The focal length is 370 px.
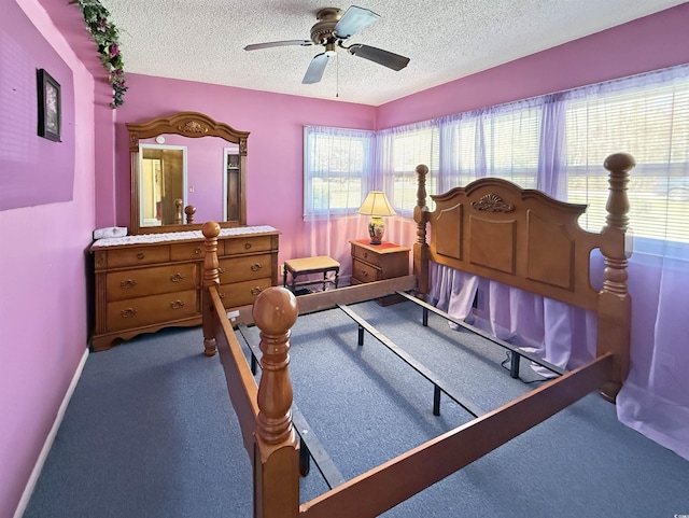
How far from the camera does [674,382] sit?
2107mm

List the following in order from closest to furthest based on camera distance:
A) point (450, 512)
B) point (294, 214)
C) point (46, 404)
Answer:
point (450, 512)
point (46, 404)
point (294, 214)

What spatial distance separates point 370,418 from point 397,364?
2.21 ft

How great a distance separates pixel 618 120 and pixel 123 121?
13.0ft

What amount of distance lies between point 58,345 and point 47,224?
2.34 ft

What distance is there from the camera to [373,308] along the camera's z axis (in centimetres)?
395

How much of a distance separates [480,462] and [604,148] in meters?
2.10

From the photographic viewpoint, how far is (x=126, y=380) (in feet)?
8.30

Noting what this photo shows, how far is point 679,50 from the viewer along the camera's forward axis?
2088mm

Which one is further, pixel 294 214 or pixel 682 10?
pixel 294 214

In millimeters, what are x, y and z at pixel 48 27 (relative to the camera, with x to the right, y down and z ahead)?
(-1579, -1237, 1977)

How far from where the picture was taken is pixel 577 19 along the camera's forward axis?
90.9 inches

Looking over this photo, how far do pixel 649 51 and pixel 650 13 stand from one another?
21 centimetres

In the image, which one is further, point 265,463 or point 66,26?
point 66,26

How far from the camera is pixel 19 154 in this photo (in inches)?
58.5

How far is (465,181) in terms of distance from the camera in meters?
3.53

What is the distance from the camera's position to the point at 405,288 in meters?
3.46

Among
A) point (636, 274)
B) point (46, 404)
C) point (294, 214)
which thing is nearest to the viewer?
point (46, 404)

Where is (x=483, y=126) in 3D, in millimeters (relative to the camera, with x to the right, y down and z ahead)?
(1234, -1172, 3273)

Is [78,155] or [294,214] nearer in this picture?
[78,155]

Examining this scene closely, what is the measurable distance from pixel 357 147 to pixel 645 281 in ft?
11.0

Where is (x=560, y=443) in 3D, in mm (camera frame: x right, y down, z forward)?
(1140, 972, 1953)

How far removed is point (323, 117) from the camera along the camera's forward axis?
4492mm
